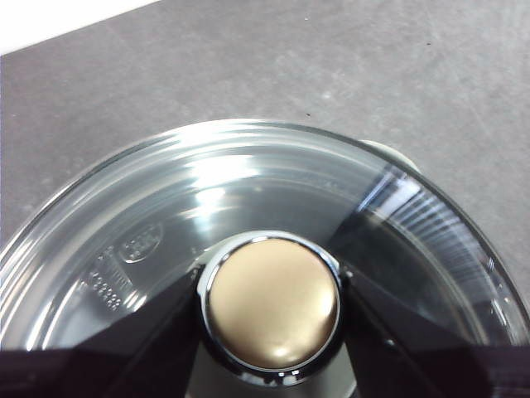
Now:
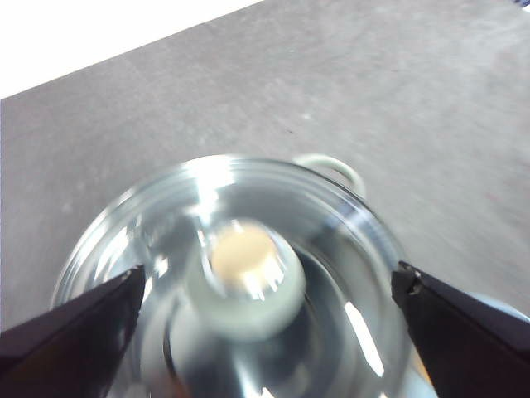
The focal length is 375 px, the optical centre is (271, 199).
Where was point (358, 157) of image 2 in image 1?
[390, 146]
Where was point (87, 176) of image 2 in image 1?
[56, 166]
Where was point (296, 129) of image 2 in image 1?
[314, 111]
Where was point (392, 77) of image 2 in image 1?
[426, 51]
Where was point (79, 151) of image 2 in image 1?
[48, 135]
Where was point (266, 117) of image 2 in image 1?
[277, 96]
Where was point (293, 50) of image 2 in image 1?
[307, 18]
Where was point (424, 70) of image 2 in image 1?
[462, 44]
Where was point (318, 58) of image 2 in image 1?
[337, 27]
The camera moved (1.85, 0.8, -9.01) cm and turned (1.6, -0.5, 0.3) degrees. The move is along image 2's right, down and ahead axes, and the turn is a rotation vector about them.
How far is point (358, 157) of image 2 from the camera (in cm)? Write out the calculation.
Same point in image 1: (390, 146)
Lens distortion: small
Corrected for the turn = (390, 146) rotated by (-1.6, 0.5, -0.3) degrees = (393, 156)
Disparity in x = 393 - 358 = 35 px
Pixels from centre = 393 - 271 = 122 px
Depth = (focal length × move right - pixels from centre × move ahead) / disparity = (375 × 1.85 - 122 × (-9.01)) / 35 = (693.75 - (-1099.22)) / 35 = 1792.97 / 35 = 51.2 cm
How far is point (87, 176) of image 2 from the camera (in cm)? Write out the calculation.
Same point in image 1: (56, 166)
Lens distortion: small
Corrected for the turn = (56, 166) rotated by (-1.6, 0.5, -0.3) degrees = (61, 178)
Disparity in x = 61 - 87 = -26 px
Pixels from centre = 61 - 271 = -210 px
Depth = (focal length × move right - pixels from centre × move ahead) / disparity = (375 × 1.85 - (-210) × (-9.01)) / (-26) = (693.75 - 1892.1) / (-26) = -1198.35 / (-26) = 46.1 cm
